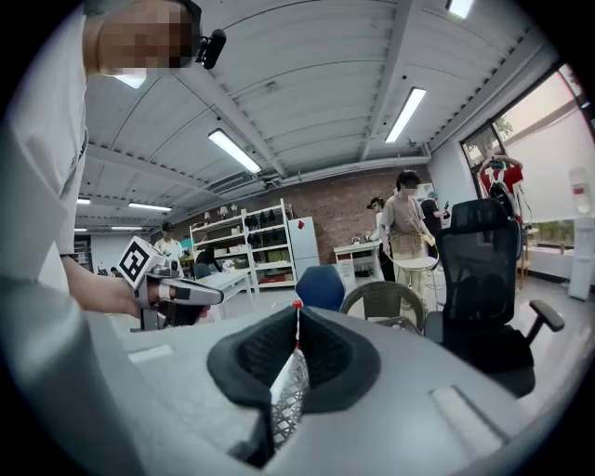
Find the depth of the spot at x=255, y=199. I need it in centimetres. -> The spot at x=255, y=199 sits about 396.5 cm away.
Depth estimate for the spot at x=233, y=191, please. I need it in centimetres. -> Maybe 357.1 cm.
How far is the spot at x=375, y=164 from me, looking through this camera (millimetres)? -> The depth is 2962 mm.
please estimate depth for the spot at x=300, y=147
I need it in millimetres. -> I'd estimate 2653 mm.
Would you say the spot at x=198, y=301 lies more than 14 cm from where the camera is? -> Yep
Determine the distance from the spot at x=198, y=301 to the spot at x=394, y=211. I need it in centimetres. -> I'd say 171.7 cm.
